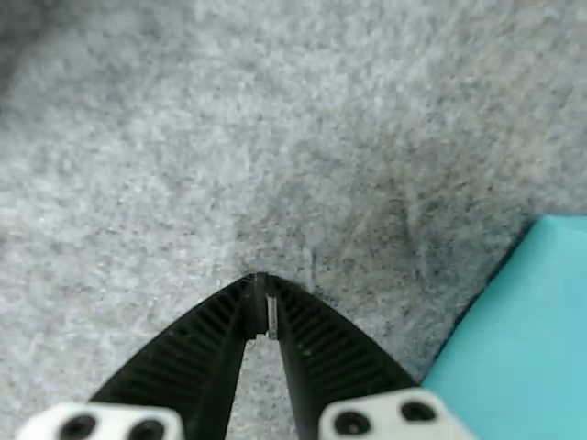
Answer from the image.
i need the depth for pixel (47, 192)
In cm, please. Leave out the unit. Answer: 10.8
Pixel (481, 375): less than 20 cm from camera? Answer: Yes
Pixel (171, 52) and pixel (102, 270): which one is nearer to the camera? Answer: pixel (171, 52)
